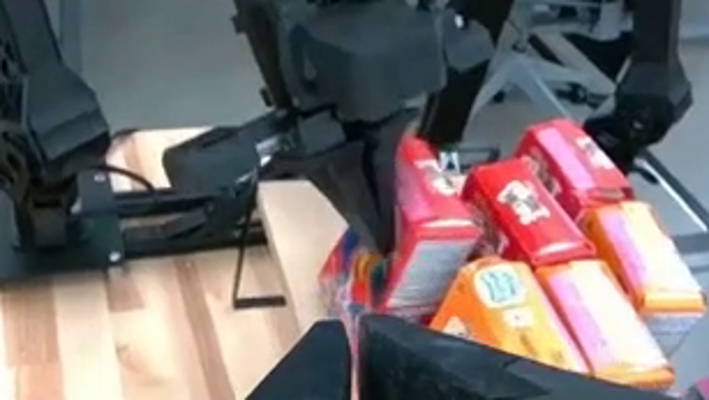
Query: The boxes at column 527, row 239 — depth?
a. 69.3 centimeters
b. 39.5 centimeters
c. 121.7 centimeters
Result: b
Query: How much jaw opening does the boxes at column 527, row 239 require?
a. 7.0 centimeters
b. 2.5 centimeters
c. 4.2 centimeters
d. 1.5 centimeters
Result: c
